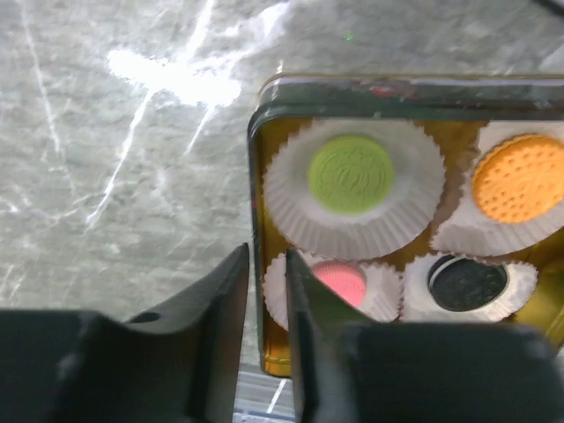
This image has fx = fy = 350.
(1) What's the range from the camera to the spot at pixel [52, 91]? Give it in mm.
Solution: I'd say 173 mm.
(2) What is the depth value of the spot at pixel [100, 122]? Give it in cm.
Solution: Somewhere near 18.2 cm.
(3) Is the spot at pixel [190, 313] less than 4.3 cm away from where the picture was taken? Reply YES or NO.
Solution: NO.
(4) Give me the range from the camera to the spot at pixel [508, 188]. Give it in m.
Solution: Roughly 0.175 m from the viewpoint.
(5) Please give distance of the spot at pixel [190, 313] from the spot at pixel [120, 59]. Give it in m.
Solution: My estimate is 0.141 m.
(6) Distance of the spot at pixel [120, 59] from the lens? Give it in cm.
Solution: Around 16.4 cm.
